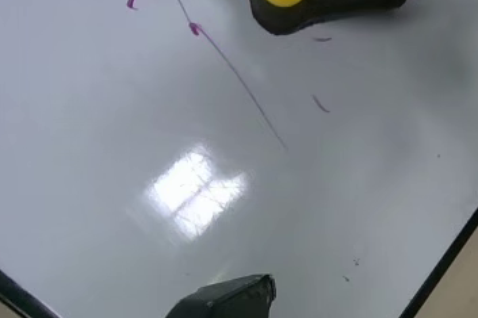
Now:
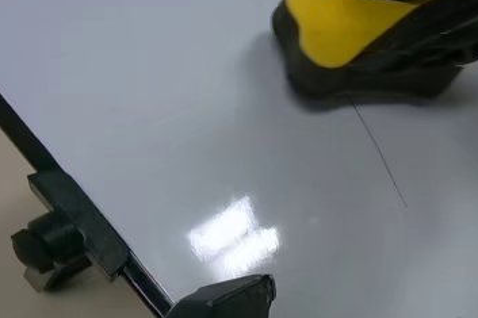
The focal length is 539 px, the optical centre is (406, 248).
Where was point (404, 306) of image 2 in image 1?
[294, 258]
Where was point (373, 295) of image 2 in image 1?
[257, 251]
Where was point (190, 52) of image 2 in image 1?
[1, 5]
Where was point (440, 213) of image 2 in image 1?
[328, 152]
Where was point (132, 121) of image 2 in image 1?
out of view
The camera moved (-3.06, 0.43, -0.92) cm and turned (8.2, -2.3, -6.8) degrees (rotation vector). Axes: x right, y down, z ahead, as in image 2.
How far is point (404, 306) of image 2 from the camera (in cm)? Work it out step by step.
Same point in image 1: (294, 258)
Lens distortion: small
With the camera's turn undone = (294, 258) rotated by (-8.2, 2.3, 6.8) degrees = (310, 323)
Parallax in x = 310 − 404 = -94 px
Pixels from centre = 310 − 406 = -96 px
Depth = (focal length × move right − pixels from centre × move ahead) ÷ parallax = (539 × (-3.06) − (-96) × (-0.92)) ÷ (-94) = (-1649.34 − 88.32) ÷ (-94) = -1737.66 ÷ (-94) = 18.5 cm
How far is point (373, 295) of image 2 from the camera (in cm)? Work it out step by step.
Same point in image 1: (257, 251)
Lens distortion: small
With the camera's turn undone = (257, 251) rotated by (-8.2, 2.3, 6.8) degrees = (275, 312)
Parallax in x = 275 − 373 = -98 px
Pixels from centre = 275 − 406 = -131 px
Depth = (focal length × move right − pixels from centre × move ahead) ÷ parallax = (539 × (-3.06) − (-131) × (-0.92)) ÷ (-98) = (-1649.34 − 120.52) ÷ (-98) = -1769.86 ÷ (-98) = 18.1 cm
